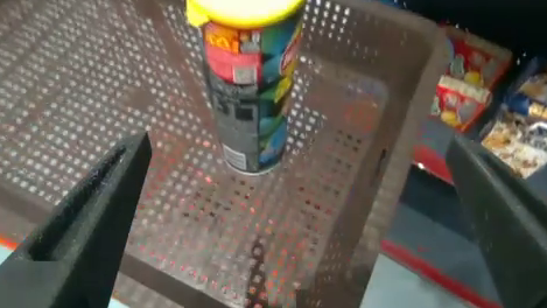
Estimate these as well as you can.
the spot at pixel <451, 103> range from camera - 723 mm
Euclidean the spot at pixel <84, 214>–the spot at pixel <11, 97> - 434 mm
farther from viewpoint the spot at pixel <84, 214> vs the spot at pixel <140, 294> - the spot at pixel <140, 294>
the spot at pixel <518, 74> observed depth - 721 mm
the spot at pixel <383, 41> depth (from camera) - 421 mm
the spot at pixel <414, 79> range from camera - 416 mm
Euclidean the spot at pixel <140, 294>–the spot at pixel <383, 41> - 348 mm
